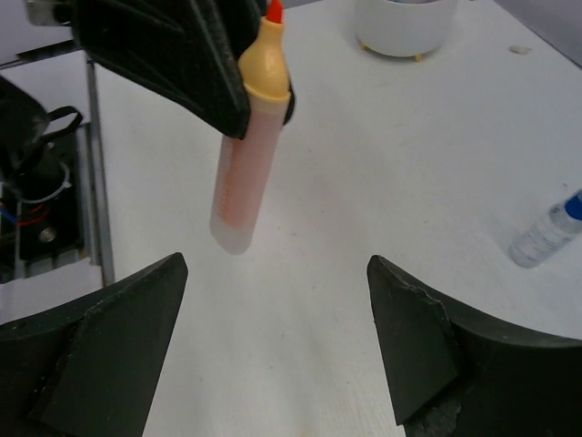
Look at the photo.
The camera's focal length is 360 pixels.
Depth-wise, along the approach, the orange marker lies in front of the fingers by 1.9 cm.
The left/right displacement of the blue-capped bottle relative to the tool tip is 24.2 cm to the right.
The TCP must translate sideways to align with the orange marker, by 1.1 cm to the left.
